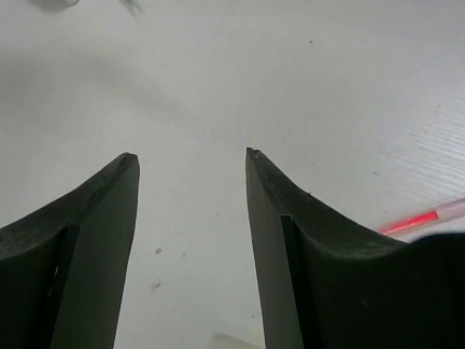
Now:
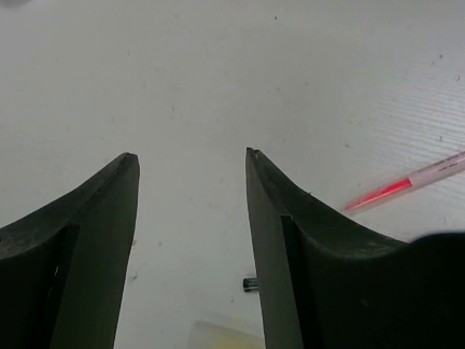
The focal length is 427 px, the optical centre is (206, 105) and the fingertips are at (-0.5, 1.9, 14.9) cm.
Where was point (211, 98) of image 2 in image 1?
[242, 116]
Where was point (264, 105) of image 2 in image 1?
[295, 126]
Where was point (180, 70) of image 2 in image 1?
[213, 86]
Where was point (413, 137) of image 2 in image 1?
[443, 170]
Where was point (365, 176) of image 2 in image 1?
[392, 204]
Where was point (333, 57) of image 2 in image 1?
[366, 85]
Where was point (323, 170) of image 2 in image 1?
[350, 196]
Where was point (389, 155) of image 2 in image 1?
[417, 186]
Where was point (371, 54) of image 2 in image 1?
[405, 84]
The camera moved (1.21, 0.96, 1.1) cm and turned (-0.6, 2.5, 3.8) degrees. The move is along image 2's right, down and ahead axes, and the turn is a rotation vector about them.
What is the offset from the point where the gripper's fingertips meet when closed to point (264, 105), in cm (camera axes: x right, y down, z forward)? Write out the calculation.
In image 1: (295, 126)
Lens distortion: small
Corrected for the turn = (295, 126) rotated by (0.6, -2.5, -3.8) degrees = (277, 116)
Disparity in x = 277 - 264 = 13 px
Pixels from centre = 277 - 206 = 71 px
Depth = (focal length * move right - pixels from centre * move ahead) / disparity = (427 * 1.21 - 71 * 1.1) / 13 = (516.67 - 78.1) / 13 = 438.57 / 13 = 33.7 cm
Right of the camera = (x - centre x) * depth / focal length = (264 - 206) * 33.7 / 427 = 4.6 cm
Down from the camera = (y - centre y) * depth / focal length = (105 - 105) * 33.7 / 427 = 0.0 cm
Offset = (right, down, depth) - fingertips = (4.6, 0.0, 33.7) - (-0.5, 1.9, 14.9) = (5.1, -1.9, 18.8) cm
Between the fingers? no
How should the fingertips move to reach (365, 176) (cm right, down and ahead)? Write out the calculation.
In image 1: (392, 204)
Lens distortion: small
Corrected for the turn = (392, 204) rotated by (0.6, -2.5, -3.8) degrees = (376, 186)
Disparity in x = 376 - 365 = 11 px
Pixels from centre = 376 - 206 = 170 px
Depth = (focal length * move right - pixels from centre * move ahead) / disparity = (427 * 1.21 - 170 * 1.1) / 11 = (516.67 - 187) / 11 = 329.67 / 11 = 30.0 cm
Right of the camera = (x - centre x) * depth / focal length = (365 - 206) * 30.0 / 427 = 11.2 cm
Down from the camera = (y - centre y) * depth / focal length = (176 - 105) * 30.0 / 427 = 5.0 cm
Offset = (right, down, depth) - fingertips = (11.2, 5.0, 30.0) - (-0.5, 1.9, 14.9) = (11.7, 3.1, 15.1) cm
Between the fingers? no
